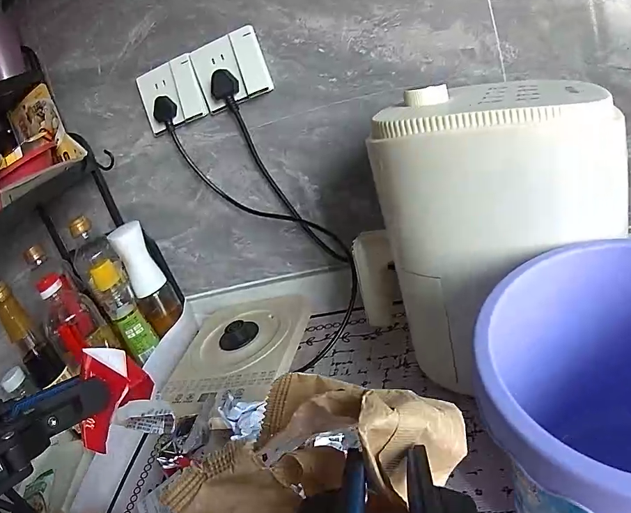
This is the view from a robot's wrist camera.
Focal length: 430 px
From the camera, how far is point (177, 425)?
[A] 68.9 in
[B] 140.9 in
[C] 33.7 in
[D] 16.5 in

D

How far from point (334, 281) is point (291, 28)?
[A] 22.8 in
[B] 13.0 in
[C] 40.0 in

B

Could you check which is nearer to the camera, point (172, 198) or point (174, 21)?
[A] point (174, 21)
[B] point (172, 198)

A

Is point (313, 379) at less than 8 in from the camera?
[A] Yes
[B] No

A

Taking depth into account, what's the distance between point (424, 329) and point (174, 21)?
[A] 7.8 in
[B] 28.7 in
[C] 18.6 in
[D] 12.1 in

C

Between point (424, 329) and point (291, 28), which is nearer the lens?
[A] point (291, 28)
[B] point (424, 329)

B

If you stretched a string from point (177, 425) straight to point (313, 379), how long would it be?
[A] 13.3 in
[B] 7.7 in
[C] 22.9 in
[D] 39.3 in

A

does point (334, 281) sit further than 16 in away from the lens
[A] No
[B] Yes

B

